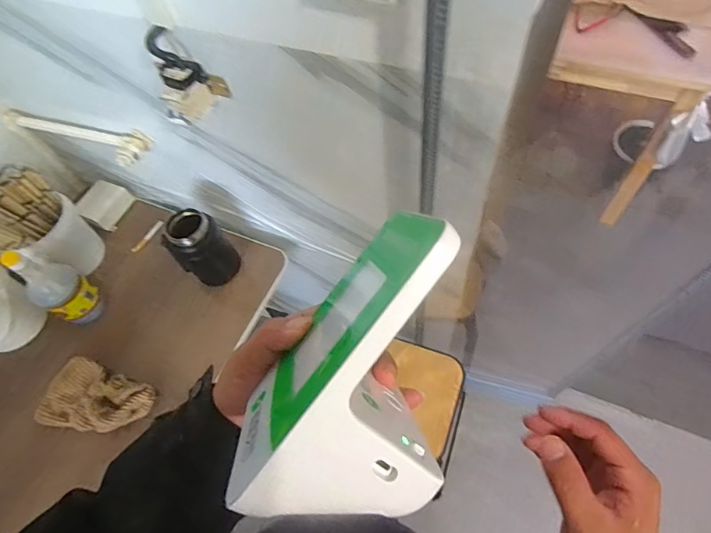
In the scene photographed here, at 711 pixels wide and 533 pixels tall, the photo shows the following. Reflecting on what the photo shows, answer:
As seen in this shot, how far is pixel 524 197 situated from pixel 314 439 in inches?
92.62

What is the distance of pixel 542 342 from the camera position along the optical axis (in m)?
2.200

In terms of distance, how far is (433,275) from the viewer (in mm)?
191

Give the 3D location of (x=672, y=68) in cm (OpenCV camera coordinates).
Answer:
(97.5, -60.9, 127.0)

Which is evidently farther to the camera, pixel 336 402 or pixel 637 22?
pixel 637 22

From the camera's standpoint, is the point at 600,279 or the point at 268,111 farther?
the point at 600,279

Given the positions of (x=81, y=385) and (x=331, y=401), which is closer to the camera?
(x=331, y=401)

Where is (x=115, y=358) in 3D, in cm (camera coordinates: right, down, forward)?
(-51.5, 19.7, 102.8)

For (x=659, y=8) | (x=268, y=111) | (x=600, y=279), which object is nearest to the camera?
(x=268, y=111)

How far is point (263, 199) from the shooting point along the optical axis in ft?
3.366

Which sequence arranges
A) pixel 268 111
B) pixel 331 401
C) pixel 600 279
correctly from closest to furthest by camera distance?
pixel 331 401 < pixel 268 111 < pixel 600 279

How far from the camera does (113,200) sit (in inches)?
43.72

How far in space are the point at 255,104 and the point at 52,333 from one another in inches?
26.28

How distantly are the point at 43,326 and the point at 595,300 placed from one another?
2.083 meters

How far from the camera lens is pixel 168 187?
1165mm

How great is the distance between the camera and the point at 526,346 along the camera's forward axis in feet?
7.338

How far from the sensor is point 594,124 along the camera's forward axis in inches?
78.54

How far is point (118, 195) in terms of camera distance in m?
1.116

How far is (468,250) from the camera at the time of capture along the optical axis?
2.671 feet

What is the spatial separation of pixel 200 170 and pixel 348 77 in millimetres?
712

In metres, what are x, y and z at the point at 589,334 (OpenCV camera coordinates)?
(1.107, 0.318, 2.035)

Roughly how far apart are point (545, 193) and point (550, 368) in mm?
881

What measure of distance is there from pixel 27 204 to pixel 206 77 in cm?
53.5
